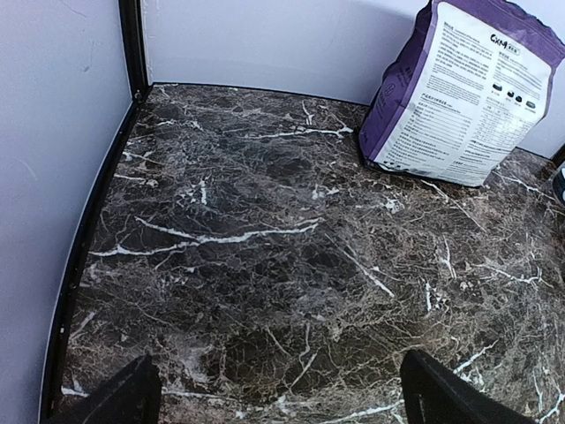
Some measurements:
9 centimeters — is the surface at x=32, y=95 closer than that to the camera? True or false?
false
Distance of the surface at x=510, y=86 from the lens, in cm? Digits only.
30.6
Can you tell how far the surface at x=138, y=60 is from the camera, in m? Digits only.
0.465
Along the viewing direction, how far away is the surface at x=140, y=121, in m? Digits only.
0.439
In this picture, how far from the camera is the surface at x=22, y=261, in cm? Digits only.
23.0
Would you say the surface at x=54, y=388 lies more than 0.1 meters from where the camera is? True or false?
true
